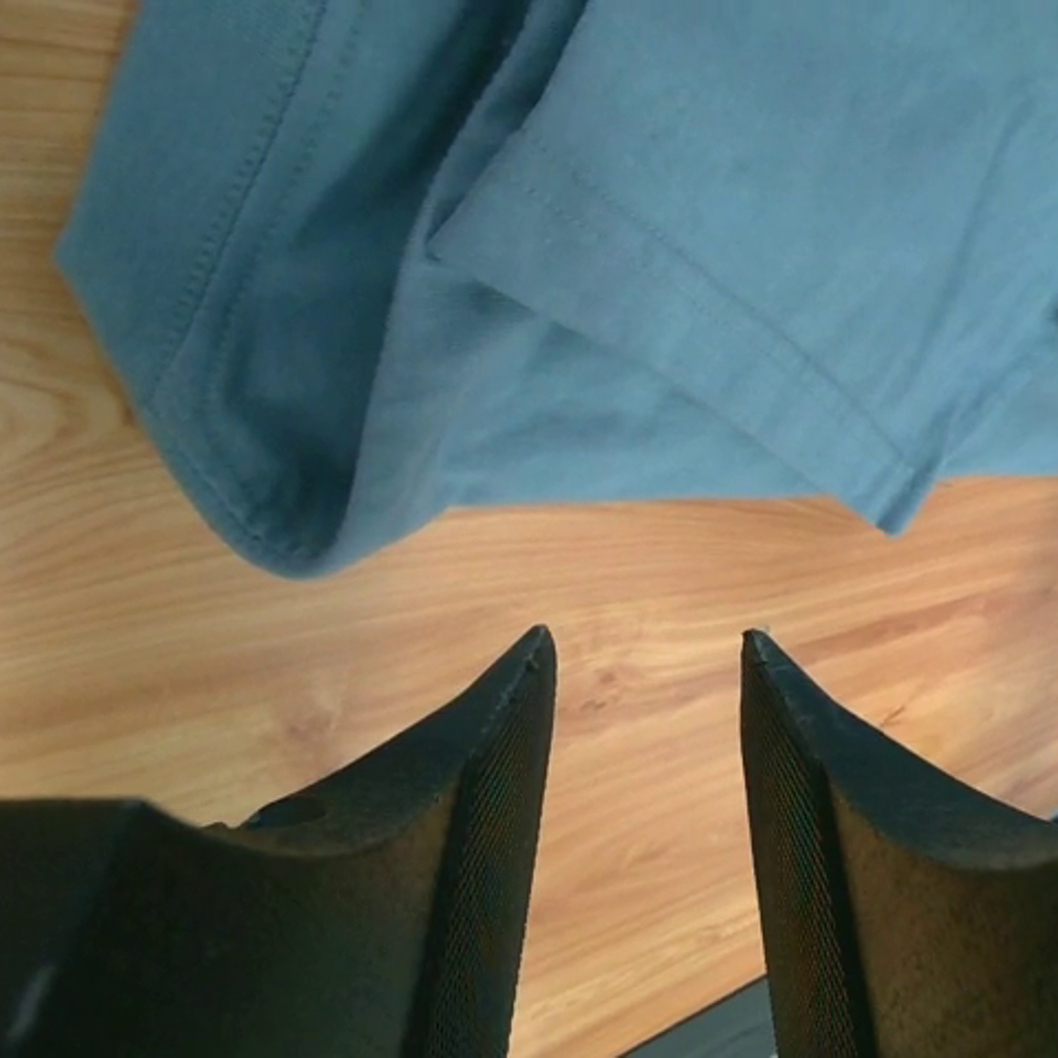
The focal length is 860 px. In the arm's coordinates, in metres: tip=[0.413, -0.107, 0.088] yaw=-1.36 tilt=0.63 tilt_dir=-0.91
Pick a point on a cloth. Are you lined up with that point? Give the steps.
Cloth: pixel (404, 263)
Where the gripper would land if lowered vertically: (488, 487)
Offset right in the picture: about -0.016 m
Offset up in the picture: about 0.058 m
Picture right, in the arm's axes = (cos(yaw), sin(yaw)) = (cos(-1.36), sin(-1.36)) = (0.209, -0.978)
Picture up, in the arm's axes = (-sin(yaw), cos(yaw)) = (0.978, 0.209)
Move = offset right * picture right + offset up * picture up = -0.016 * (0.209, -0.978) + 0.058 * (0.978, 0.209) = (0.053, 0.028) m
Target = tip + move = (0.413, -0.107) + (0.053, 0.028) = (0.466, -0.079) m
Length of the move = sqrt(0.053^2 + 0.028^2) = 0.060 m
Lined up (within 0.02 m)? 0.060 >= 0.02, so no
